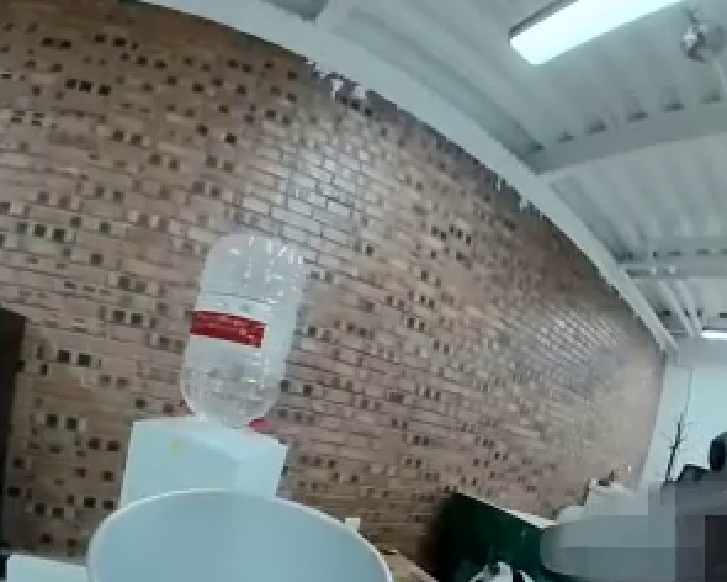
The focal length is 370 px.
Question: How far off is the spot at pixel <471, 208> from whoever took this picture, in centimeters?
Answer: 216 centimeters

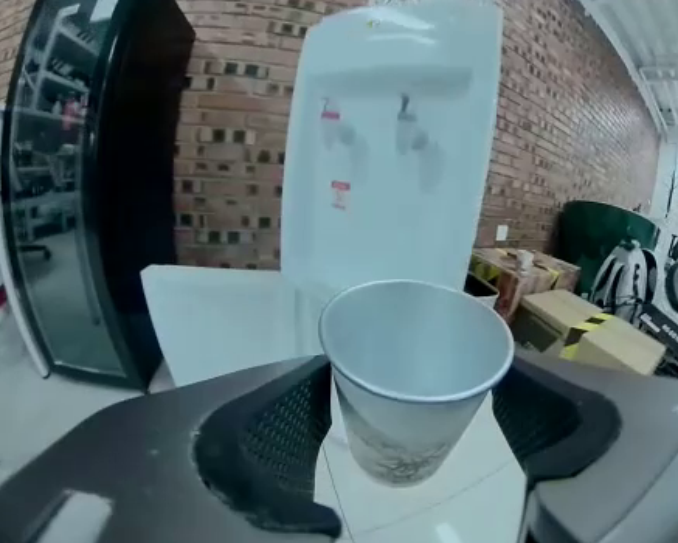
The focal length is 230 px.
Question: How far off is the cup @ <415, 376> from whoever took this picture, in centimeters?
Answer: 11 centimeters

